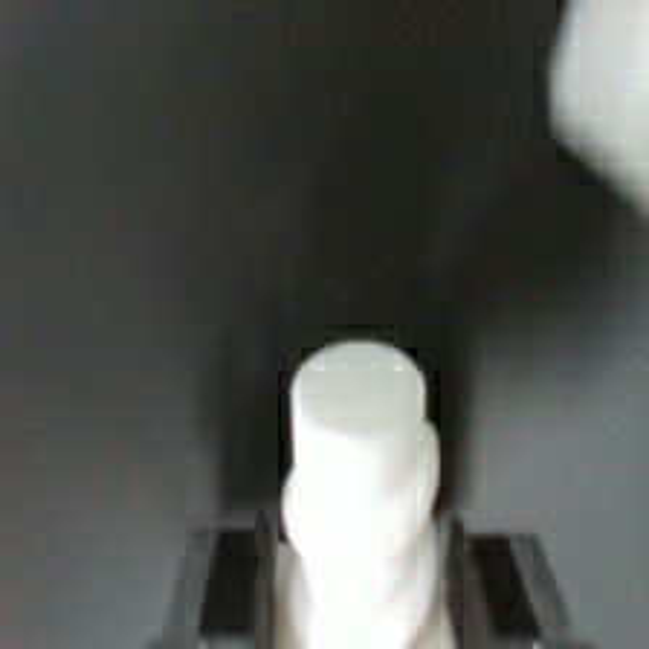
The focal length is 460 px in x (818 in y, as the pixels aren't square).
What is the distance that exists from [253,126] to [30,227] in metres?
0.04

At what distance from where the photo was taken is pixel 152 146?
8.6cm

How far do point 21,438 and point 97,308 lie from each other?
0.02 meters

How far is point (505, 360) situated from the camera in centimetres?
10.1

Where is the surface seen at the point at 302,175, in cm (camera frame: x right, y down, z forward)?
(-0.5, -1.6, 9.0)

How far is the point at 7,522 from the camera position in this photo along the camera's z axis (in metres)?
0.10

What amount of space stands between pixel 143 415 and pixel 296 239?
39 mm

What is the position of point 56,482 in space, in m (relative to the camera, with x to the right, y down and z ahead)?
(-0.059, 0.020, 0.099)

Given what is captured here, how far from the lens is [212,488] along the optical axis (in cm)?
10.3

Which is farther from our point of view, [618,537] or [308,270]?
[618,537]

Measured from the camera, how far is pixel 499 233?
95mm

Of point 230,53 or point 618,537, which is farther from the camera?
point 618,537

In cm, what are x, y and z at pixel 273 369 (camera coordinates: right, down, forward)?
(-1.2, 0.6, 9.8)

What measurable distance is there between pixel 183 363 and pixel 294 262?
0.086ft

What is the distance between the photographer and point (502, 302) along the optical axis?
99 mm

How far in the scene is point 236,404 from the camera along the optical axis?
0.10 metres

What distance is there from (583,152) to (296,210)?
58 millimetres

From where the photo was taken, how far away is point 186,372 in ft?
0.32

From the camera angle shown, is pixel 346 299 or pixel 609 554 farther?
pixel 609 554

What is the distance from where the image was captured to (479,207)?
0.308ft

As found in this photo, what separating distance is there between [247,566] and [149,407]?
0.110 ft
